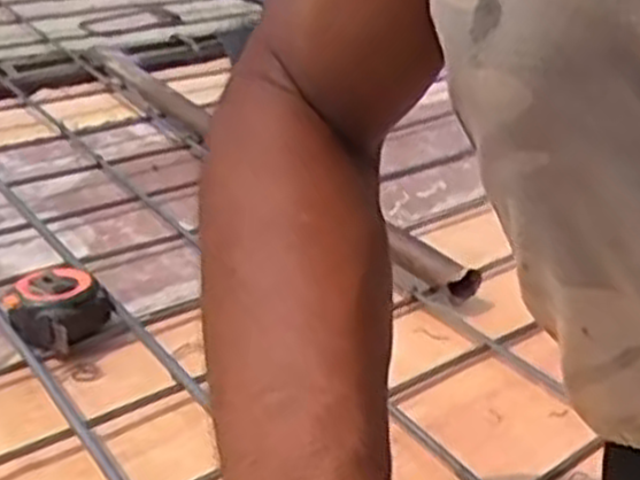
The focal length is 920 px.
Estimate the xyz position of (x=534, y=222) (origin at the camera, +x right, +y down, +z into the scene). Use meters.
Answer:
(0.068, -0.006, 0.286)

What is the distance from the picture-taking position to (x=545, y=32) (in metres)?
0.229

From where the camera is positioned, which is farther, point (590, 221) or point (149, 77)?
point (149, 77)

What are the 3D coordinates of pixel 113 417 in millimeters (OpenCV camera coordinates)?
(-145, 125, 656)

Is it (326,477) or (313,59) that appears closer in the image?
(326,477)

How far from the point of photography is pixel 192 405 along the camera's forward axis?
0.682 metres

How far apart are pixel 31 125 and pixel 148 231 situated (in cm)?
33.3

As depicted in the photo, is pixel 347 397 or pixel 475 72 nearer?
pixel 475 72

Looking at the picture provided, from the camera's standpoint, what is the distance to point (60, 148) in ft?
3.644

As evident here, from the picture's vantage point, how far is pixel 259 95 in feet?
1.142

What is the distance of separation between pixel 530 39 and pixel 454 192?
2.560ft

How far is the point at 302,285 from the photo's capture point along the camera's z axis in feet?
1.023

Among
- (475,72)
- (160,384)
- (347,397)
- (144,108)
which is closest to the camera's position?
(475,72)

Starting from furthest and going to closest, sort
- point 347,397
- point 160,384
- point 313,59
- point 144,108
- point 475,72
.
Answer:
point 144,108 > point 160,384 > point 313,59 > point 347,397 > point 475,72

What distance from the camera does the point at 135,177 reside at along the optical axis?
1.045m

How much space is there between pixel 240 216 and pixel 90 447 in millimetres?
370

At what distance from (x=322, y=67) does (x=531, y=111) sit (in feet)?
0.322

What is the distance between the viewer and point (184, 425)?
2.185 feet

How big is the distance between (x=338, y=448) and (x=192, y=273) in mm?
624

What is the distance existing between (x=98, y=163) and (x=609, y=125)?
2.887ft

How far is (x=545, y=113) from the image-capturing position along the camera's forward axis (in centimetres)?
24.4

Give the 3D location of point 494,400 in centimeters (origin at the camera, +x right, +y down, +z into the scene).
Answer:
(13.3, 12.2, 69.1)

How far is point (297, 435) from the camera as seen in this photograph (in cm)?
27.6
